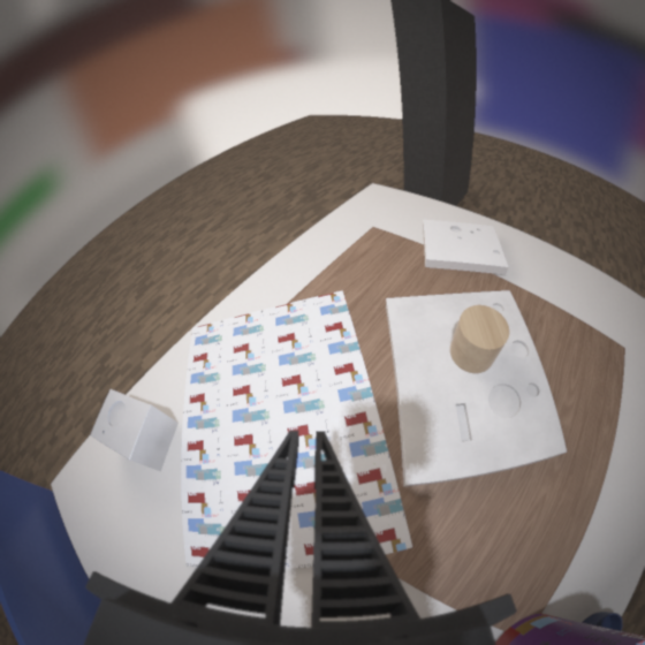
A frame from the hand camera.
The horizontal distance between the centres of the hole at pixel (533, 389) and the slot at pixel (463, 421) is 8 centimetres.
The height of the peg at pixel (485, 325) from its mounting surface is 4 centimetres.
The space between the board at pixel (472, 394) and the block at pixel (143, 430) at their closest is 24 centimetres.
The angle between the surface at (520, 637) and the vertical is 4 deg.
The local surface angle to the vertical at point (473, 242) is 90 deg.
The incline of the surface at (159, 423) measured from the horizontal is 90 deg.
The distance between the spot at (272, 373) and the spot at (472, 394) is 21 centimetres.
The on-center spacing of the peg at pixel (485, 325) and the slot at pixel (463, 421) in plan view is 8 centimetres.
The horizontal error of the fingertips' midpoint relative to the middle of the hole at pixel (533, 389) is 20 centimetres.
